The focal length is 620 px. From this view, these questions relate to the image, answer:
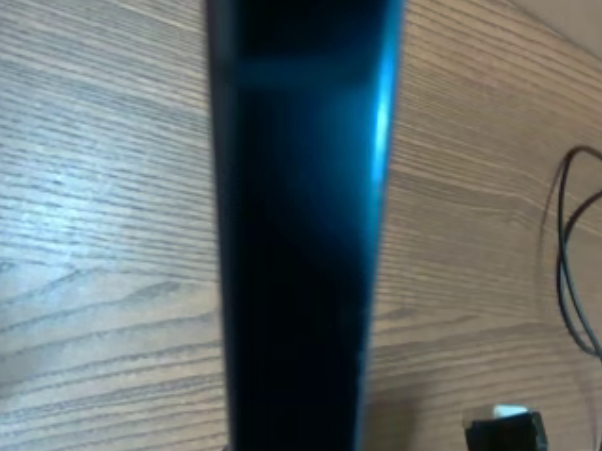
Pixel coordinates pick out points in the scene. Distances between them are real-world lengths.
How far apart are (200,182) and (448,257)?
21.2 cm

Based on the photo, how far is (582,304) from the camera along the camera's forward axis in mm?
579

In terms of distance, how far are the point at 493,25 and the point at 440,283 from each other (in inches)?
8.27

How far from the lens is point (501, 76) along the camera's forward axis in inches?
19.60

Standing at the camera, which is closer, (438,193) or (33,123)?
(33,123)

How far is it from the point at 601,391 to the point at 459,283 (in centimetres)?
25.2

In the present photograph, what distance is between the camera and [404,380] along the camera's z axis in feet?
1.421

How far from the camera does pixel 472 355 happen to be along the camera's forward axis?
47.9 centimetres

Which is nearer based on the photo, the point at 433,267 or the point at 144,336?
the point at 144,336

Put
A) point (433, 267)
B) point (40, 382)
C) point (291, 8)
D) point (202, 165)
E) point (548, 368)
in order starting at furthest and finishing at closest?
point (548, 368), point (433, 267), point (202, 165), point (40, 382), point (291, 8)

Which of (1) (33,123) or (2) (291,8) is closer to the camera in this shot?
(2) (291,8)

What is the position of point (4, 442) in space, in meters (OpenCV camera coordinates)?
(-0.136, 0.100, 0.276)

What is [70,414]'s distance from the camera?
0.963 feet

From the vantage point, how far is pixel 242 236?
1.82 inches

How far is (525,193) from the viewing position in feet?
1.703

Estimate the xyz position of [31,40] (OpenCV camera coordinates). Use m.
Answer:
(-0.124, -0.085, 0.286)

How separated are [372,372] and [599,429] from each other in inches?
13.02

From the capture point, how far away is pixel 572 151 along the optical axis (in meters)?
0.563

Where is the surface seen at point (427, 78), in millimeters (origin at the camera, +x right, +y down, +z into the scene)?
(91, -105, 447)

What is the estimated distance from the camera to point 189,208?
33.3cm

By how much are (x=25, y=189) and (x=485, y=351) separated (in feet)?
1.194

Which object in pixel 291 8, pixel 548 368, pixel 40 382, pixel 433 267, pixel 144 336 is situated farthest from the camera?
pixel 548 368

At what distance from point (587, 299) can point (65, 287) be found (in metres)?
0.486
